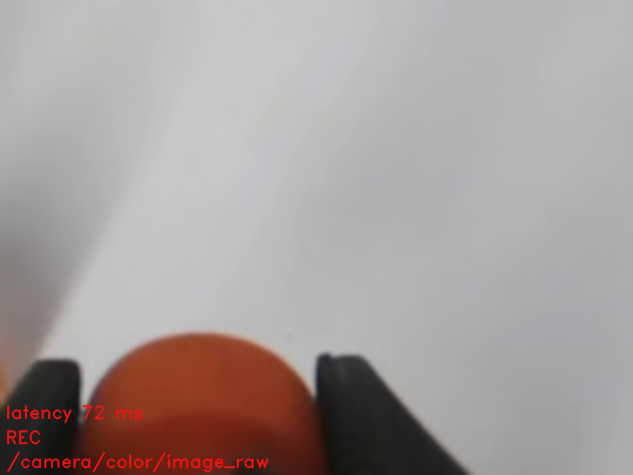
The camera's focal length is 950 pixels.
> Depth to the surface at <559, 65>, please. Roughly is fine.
approx. 47 cm
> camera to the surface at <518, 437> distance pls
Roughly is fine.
approx. 44 cm
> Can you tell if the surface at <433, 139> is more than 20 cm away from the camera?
yes
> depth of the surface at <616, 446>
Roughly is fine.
approx. 44 cm
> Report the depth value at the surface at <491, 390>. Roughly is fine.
approx. 44 cm
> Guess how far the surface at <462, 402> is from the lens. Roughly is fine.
approx. 44 cm
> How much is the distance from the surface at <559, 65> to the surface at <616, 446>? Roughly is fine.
approx. 18 cm
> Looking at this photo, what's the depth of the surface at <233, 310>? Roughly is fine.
approx. 44 cm
